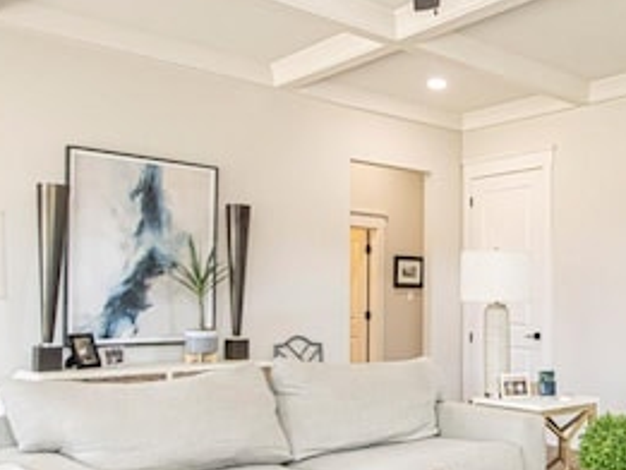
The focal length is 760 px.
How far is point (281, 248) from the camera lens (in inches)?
215

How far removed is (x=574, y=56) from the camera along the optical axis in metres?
4.83

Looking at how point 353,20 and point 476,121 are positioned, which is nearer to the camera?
point 353,20

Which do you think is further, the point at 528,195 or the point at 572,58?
the point at 528,195

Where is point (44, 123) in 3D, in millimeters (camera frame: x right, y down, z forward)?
(-1443, -601, 4687)

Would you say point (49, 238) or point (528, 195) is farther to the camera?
point (528, 195)

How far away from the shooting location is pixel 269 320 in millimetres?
5368

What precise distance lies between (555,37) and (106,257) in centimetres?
297

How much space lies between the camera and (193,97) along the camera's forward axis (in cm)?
520

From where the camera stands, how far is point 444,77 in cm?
541

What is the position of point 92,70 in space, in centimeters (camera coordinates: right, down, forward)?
(-123, -93, 485)

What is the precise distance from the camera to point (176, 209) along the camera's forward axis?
198 inches

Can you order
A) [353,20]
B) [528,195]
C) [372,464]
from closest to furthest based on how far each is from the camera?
[372,464]
[353,20]
[528,195]

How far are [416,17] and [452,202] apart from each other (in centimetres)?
252

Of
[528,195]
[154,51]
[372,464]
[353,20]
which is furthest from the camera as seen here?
[528,195]

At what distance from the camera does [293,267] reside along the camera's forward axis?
5509 millimetres

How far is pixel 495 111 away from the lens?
20.2ft

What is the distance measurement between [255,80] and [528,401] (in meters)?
2.88

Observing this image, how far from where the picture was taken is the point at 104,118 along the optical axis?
16.0 ft

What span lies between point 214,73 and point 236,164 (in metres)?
0.59

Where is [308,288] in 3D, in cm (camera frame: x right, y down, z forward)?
(-1, 40, 556)

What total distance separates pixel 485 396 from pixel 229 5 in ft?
8.42

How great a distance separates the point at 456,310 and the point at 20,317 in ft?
11.1
